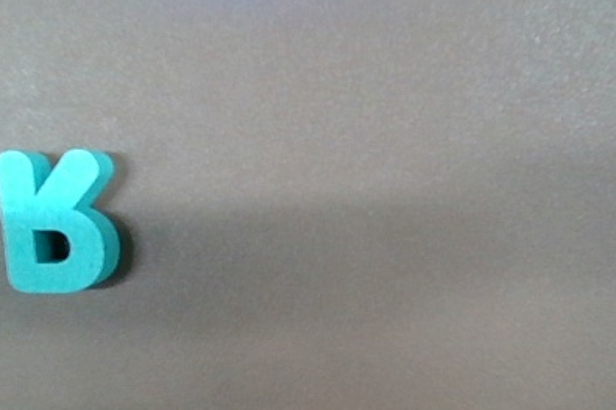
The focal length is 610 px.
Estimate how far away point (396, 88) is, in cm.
13.5
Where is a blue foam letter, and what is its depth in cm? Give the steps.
Location: (44, 203)
Opposite edges: (54, 168), (64, 292)
Size in the image = √((64 − 54)² + (292 − 168)²) = 124 px
Actual size ≈ 2.9 cm
Distance from the camera = focal length × actual size / size in the image = 610 × 2.9 / 124 = 14.3 cm
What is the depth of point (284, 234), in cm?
14.3
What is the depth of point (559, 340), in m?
0.14
